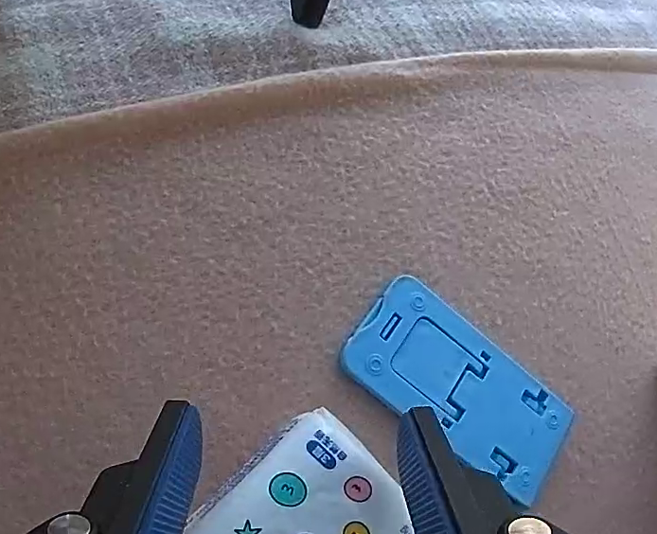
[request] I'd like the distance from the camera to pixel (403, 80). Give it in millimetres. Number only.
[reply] 201
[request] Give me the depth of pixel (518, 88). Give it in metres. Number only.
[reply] 0.225
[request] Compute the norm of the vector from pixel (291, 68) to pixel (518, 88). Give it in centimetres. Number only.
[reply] 9.9
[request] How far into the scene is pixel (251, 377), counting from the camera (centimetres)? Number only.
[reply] 15.1
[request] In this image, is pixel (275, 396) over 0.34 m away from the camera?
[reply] No.
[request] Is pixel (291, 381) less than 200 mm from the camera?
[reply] Yes.
